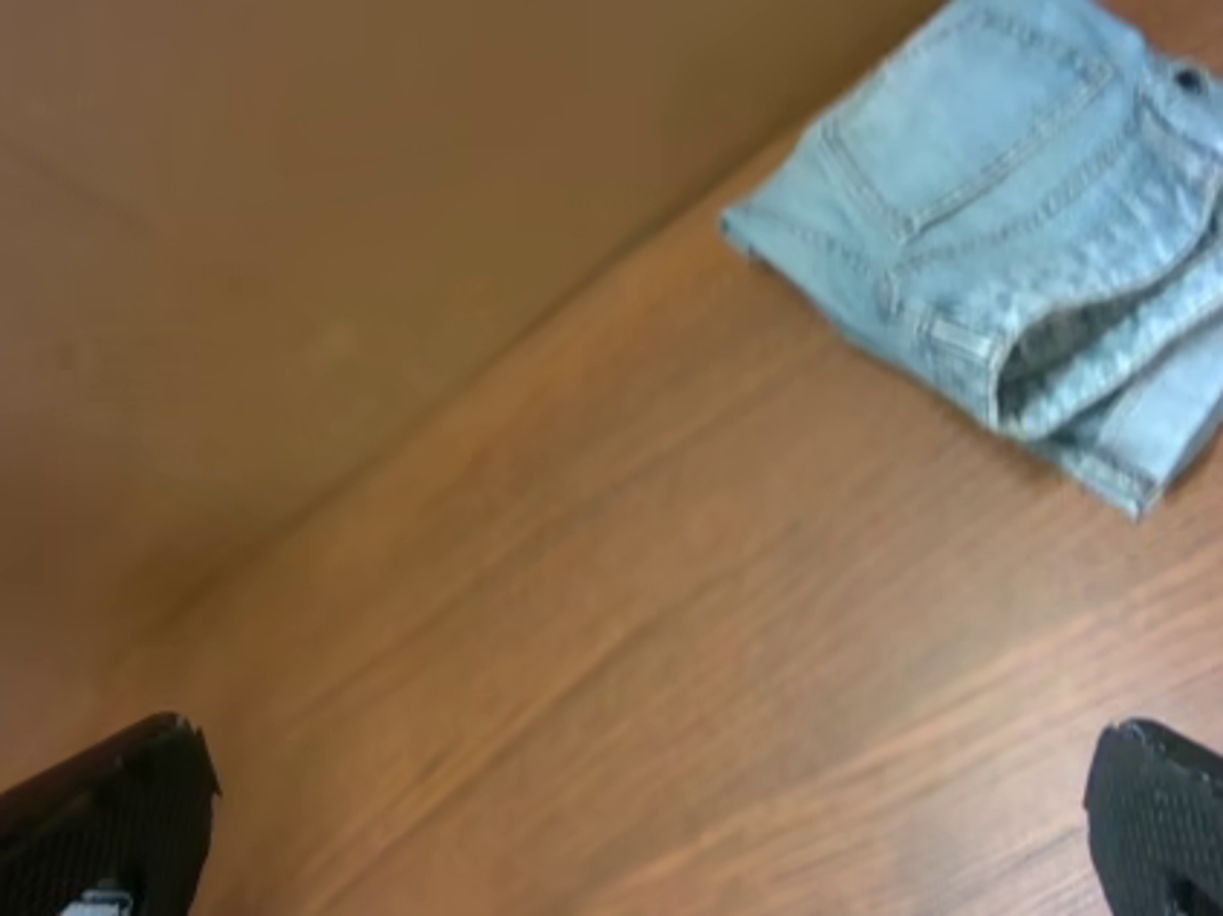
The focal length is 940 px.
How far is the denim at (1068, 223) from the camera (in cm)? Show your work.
True span ≈ 19.3 cm
Endpoints: (935, 389), (1196, 64)
Apparent span = √((1196 - 935)² + (389 - 64)²) = 417 px
Depth = focal length × true span / apparent span = 940 × 19.3 / 417 = 43.5 cm
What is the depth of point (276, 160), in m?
0.52
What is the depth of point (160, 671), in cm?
76.1
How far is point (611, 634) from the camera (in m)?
0.55
